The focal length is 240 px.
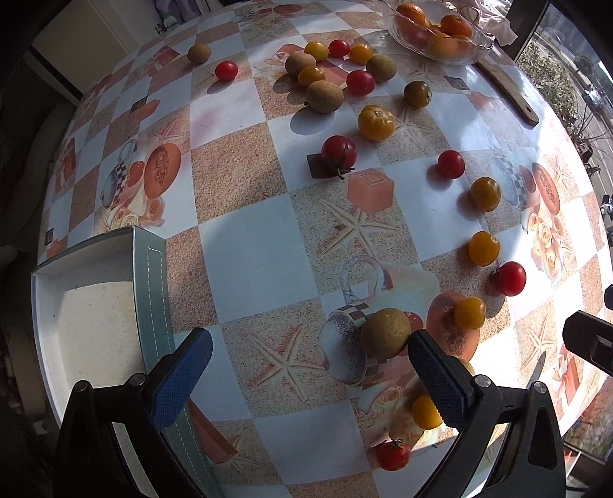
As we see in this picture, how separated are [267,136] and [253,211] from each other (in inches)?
2.31

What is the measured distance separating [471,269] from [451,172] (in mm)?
64

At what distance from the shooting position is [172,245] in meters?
0.14

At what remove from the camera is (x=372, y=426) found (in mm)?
119

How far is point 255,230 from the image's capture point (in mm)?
141

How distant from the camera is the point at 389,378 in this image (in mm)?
123

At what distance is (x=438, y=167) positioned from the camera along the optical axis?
5.43 inches

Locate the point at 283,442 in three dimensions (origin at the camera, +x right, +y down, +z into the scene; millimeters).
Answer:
(-16, 118, 121)

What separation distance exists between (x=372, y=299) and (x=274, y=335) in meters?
0.06

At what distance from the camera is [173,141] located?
15.9 cm

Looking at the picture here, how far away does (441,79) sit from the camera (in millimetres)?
151

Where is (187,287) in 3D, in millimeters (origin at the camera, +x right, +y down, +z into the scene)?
(-79, 17, 140)

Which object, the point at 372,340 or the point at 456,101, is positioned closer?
the point at 372,340

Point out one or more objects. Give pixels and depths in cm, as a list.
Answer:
- shallow white rectangular tray [150, 275]: 12.3 cm
- small yellow tomato [424, 412]: 10.2 cm

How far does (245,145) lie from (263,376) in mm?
155

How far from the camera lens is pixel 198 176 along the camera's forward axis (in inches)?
5.93

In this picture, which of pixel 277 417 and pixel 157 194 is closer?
pixel 277 417

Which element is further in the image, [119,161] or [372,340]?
[119,161]
